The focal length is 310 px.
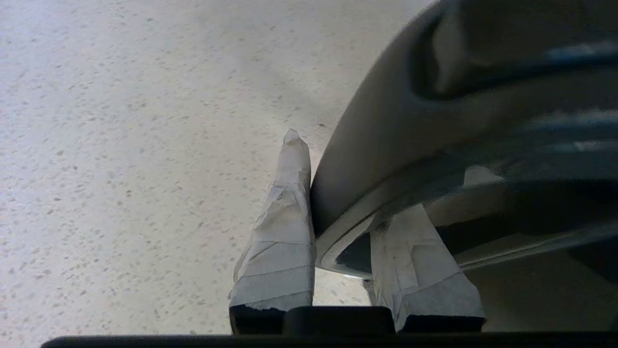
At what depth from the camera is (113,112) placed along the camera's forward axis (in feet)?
0.894

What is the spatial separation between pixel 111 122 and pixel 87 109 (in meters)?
0.024

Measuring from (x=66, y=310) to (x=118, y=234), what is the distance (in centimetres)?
6.0

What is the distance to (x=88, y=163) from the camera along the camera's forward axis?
25.6cm

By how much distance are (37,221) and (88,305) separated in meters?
0.078

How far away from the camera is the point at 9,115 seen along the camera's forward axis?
258 millimetres

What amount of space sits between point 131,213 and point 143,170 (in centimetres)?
3.7

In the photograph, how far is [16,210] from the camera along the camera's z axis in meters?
0.237

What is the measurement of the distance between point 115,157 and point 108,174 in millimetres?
15

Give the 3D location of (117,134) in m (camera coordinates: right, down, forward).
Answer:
(-0.169, -0.036, 0.267)

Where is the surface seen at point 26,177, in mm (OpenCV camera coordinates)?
(-228, 2, 245)

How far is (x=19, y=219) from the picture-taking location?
23.5 cm

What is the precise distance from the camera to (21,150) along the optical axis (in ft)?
0.822

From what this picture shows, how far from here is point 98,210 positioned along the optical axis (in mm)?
246

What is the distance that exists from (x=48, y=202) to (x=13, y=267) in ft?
0.166

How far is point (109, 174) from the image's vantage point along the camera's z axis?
25.6 cm

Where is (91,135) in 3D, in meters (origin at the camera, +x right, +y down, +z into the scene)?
(-0.188, -0.034, 0.263)

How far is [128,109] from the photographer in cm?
27.6
